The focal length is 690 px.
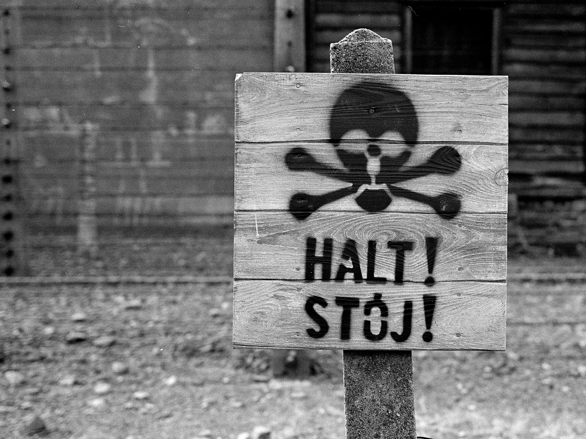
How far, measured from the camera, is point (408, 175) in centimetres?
163

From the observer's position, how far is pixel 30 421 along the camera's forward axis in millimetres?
2897

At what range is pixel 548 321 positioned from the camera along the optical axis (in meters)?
3.75

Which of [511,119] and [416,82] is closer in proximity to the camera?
[416,82]

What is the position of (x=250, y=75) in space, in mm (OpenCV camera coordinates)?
(-98, -346, 1684)

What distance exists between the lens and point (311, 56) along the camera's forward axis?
7631mm

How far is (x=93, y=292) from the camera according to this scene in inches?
192

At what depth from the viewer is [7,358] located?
11.9ft

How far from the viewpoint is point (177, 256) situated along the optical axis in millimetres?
6743

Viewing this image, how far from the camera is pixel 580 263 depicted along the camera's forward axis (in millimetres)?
6177

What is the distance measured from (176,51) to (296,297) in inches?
281

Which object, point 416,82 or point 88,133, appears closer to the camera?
point 416,82

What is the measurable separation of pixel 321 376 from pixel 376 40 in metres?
1.97

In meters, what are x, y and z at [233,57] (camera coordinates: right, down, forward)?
(-0.68, -1.91, 8.25)

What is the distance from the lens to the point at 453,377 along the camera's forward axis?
3193 mm

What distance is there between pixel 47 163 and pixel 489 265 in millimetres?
7779

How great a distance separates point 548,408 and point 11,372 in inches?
97.4

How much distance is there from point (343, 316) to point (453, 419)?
138cm

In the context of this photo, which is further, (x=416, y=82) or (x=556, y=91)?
(x=556, y=91)

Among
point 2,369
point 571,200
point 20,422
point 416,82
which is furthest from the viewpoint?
point 571,200

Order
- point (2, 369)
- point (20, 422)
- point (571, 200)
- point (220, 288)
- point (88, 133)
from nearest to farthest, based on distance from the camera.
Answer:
point (20, 422) < point (2, 369) < point (220, 288) < point (571, 200) < point (88, 133)

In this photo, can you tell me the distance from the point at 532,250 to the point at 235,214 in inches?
231

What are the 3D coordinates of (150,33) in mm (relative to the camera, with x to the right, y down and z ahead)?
(-1658, -2210, 8447)
